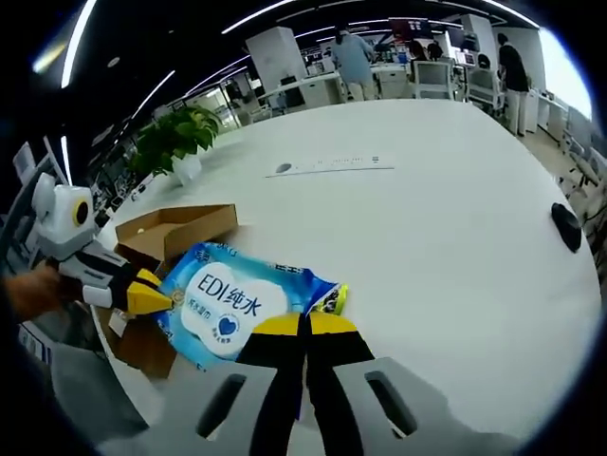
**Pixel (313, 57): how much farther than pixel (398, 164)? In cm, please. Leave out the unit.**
387.5

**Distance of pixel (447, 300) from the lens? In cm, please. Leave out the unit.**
15.8

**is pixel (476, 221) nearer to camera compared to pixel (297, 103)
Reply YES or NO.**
YES

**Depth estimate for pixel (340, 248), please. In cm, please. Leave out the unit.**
25.3

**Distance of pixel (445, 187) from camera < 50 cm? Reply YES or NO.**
YES

